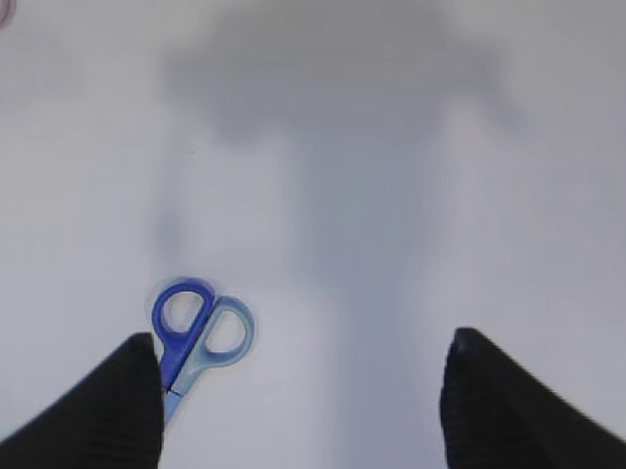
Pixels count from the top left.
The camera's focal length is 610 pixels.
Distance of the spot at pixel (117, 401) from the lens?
Looks like 93 millimetres.
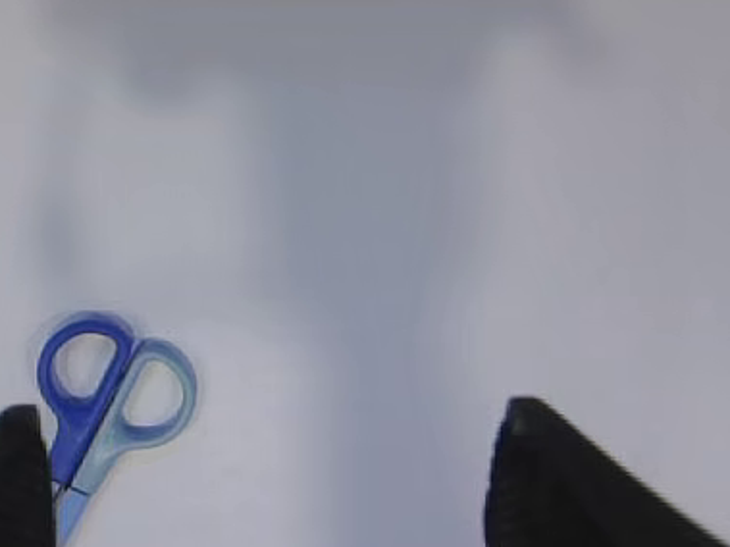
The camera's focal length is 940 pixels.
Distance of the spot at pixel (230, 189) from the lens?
Looks like 310 millimetres.
